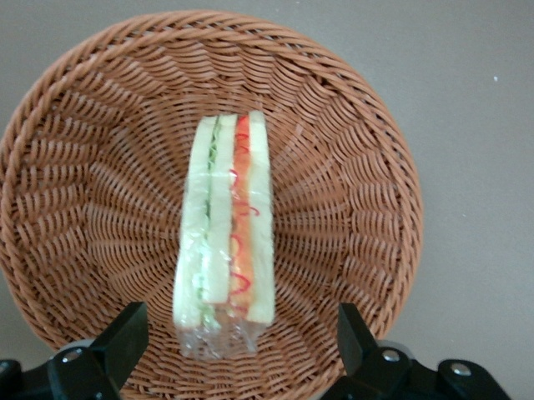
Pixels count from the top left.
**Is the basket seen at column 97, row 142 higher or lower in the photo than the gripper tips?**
higher

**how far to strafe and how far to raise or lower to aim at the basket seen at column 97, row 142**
118 millimeters left; 85 millimeters up

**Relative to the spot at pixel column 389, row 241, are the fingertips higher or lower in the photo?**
lower

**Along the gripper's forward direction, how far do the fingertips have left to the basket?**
about 98 millimeters

